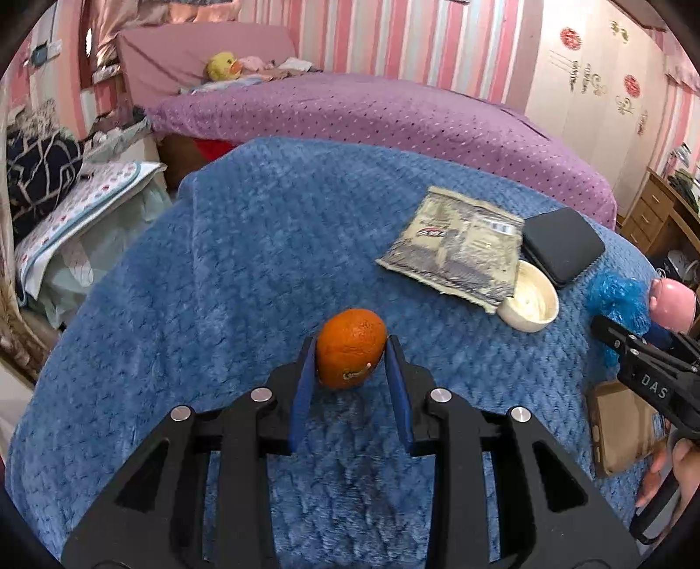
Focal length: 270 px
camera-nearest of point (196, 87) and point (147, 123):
point (147, 123)
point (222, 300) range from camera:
15.6 cm
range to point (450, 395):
7.3 cm
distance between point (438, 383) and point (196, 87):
176.6 cm
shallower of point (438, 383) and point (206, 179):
point (438, 383)
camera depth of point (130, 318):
13.6 cm
